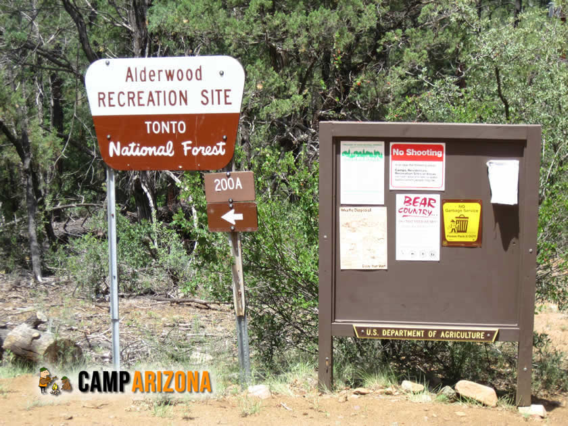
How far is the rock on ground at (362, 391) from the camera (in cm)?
480.1
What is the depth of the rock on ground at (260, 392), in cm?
469.5
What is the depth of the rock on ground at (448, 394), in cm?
468.8
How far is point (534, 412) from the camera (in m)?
4.516
